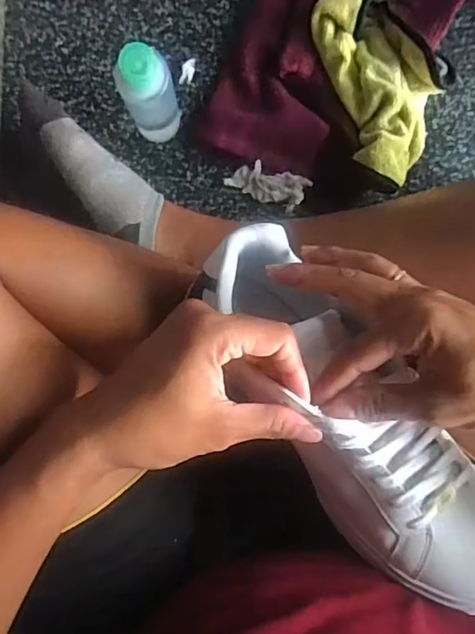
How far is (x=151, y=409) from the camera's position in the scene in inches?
11.16

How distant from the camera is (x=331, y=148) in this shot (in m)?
0.556

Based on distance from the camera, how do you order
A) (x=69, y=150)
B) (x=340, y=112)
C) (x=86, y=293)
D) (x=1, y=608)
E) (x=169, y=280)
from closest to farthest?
(x=1, y=608), (x=86, y=293), (x=169, y=280), (x=69, y=150), (x=340, y=112)

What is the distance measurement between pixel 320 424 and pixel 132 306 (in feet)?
0.503

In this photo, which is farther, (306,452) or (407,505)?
(306,452)

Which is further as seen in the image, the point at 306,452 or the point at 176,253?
the point at 176,253

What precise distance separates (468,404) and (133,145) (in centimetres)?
40.8

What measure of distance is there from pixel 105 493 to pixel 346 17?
1.467 ft

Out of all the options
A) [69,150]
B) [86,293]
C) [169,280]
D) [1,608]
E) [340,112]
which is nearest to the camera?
[1,608]

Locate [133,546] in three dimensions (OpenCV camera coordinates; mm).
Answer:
(-77, 170, 398)

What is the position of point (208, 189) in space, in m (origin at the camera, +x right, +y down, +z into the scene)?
(-0.031, -0.125, 0.569)

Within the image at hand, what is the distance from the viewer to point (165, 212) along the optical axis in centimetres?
51.5

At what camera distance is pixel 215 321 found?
0.291 meters

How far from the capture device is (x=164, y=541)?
39.9 cm

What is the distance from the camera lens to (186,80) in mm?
565

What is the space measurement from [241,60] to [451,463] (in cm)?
40.8

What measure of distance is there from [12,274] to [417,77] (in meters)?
0.395

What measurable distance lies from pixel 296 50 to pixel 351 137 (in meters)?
0.092

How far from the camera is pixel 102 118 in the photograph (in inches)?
22.21

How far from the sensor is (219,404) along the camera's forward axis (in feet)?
0.983

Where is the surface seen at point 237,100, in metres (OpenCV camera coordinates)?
(-0.001, -0.204, 0.553)

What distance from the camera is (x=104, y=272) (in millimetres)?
376

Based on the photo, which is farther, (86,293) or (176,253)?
(176,253)
